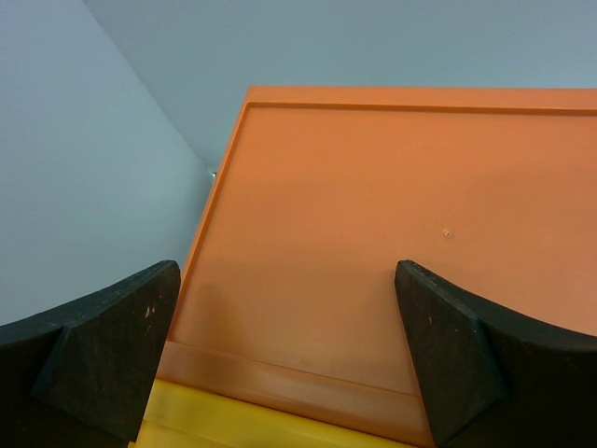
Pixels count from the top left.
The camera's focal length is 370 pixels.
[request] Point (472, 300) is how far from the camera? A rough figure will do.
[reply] 4 in.
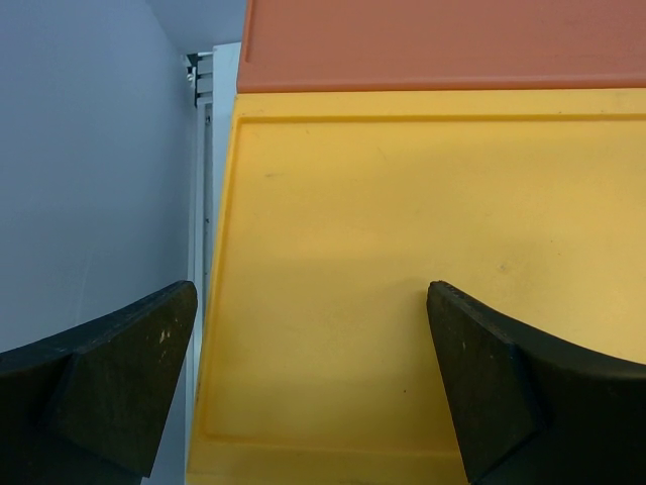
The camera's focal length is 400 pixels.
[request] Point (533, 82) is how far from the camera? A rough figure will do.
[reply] 7 in.
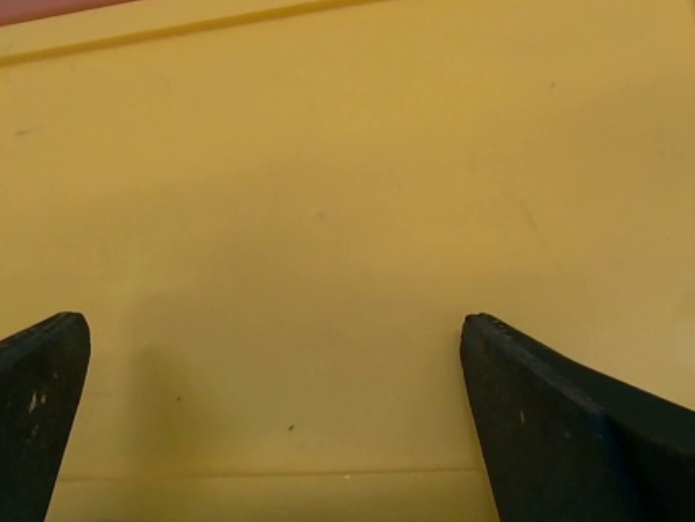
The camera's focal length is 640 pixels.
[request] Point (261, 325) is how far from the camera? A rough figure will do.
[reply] 6 in.
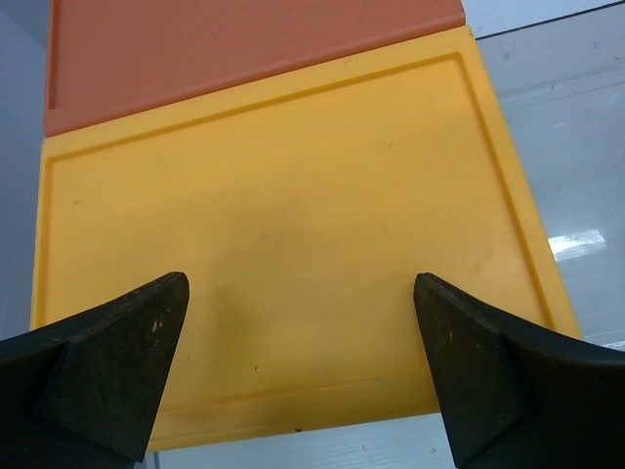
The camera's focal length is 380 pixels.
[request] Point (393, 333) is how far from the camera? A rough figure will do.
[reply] 6 in.
